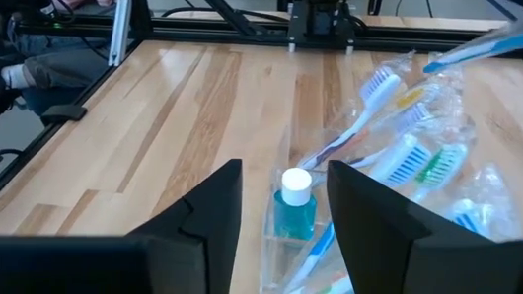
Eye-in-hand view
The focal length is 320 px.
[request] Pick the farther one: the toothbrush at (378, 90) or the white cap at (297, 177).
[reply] the white cap
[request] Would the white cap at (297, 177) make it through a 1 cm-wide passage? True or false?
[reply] false
